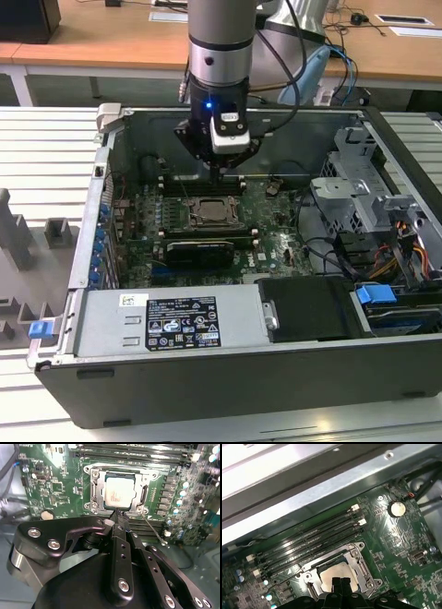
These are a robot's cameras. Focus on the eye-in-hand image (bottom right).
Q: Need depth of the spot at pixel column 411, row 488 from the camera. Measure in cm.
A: The camera is 24.4 cm from the spot at pixel column 411, row 488.
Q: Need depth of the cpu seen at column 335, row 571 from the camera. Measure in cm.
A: The camera is 21.6 cm from the cpu seen at column 335, row 571.
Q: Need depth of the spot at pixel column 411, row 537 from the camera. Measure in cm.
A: The camera is 22.8 cm from the spot at pixel column 411, row 537.
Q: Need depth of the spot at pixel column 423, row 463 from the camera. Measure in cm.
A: The camera is 22.4 cm from the spot at pixel column 423, row 463.
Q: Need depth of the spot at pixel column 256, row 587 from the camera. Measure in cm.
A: The camera is 22.2 cm from the spot at pixel column 256, row 587.
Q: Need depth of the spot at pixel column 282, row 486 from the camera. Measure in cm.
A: The camera is 7.5 cm from the spot at pixel column 282, row 486.
